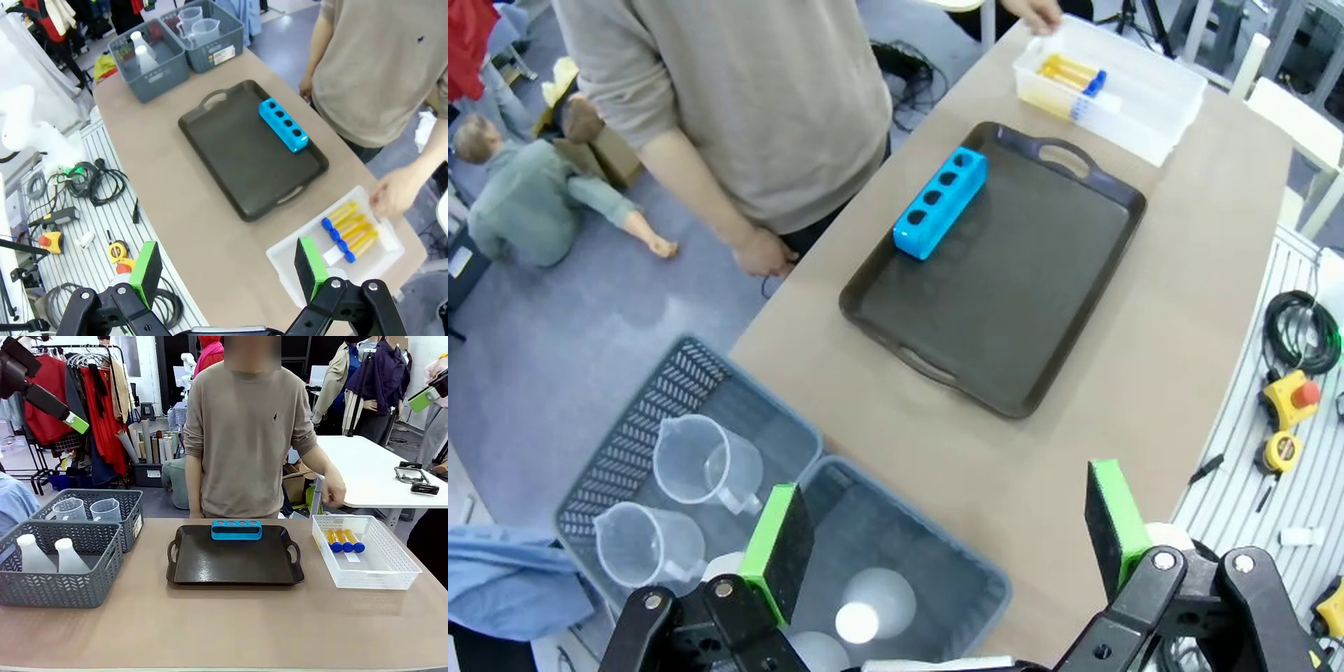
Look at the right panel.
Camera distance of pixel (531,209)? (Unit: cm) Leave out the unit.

164.1

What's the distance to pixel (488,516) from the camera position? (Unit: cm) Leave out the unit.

155.4

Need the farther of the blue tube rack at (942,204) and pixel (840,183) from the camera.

pixel (840,183)

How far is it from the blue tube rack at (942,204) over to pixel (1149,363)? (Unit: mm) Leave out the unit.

341

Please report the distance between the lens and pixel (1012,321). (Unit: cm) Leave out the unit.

64.1

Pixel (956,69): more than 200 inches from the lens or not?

No.

